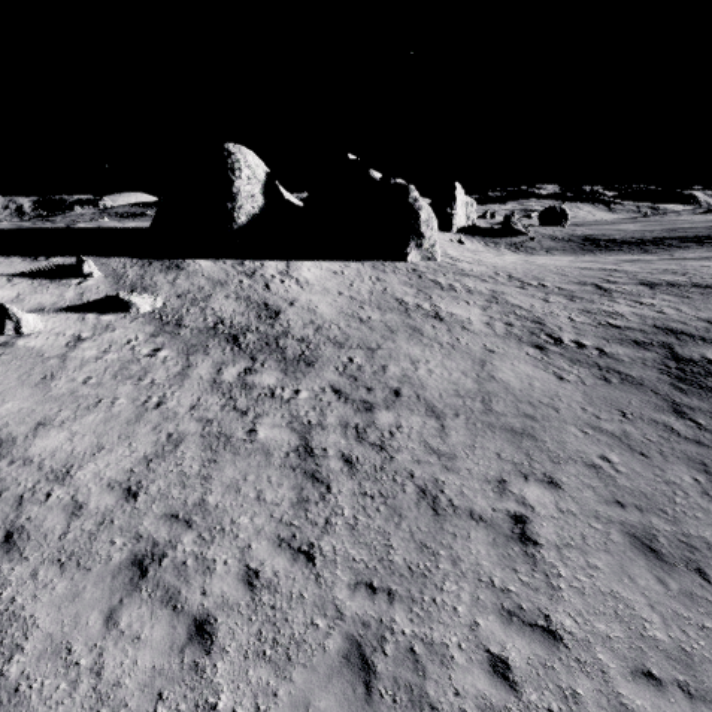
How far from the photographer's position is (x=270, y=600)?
782 centimetres

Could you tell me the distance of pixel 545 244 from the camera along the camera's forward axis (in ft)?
232

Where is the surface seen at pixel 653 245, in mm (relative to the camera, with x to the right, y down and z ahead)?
(38751, -14477, 61991)

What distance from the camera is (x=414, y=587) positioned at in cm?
814

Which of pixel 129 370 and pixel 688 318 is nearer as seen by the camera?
pixel 129 370

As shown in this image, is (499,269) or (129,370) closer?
(129,370)

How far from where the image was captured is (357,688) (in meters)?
6.51

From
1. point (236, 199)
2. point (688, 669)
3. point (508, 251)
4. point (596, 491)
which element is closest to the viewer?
point (688, 669)

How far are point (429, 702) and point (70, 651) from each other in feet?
16.4

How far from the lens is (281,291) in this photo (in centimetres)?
2550

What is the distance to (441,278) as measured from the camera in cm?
3094

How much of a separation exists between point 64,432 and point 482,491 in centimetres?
1032

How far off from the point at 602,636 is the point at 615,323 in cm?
1843

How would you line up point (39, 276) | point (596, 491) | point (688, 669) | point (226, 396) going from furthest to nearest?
point (39, 276), point (226, 396), point (596, 491), point (688, 669)

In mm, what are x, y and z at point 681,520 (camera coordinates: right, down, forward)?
(6576, 3303, 9741)

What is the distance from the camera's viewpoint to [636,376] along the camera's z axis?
1663 cm

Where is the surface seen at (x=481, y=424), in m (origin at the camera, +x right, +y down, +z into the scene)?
(3.55, 1.92, 13.56)

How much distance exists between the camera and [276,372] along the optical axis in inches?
654

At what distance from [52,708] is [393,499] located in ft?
21.1

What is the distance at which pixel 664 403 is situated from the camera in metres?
14.7

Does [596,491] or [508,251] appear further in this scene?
[508,251]

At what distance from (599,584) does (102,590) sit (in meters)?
8.26

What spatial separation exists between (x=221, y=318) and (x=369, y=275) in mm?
11881
